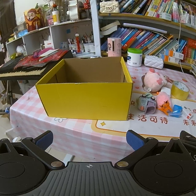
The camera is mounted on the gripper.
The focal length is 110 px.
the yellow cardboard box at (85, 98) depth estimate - 26.9 cm
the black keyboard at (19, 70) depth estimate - 71.5 cm
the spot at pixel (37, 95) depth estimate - 42.9 cm
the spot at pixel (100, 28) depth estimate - 69.0 cm
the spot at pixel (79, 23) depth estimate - 89.9 cm
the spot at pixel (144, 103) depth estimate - 30.9 cm
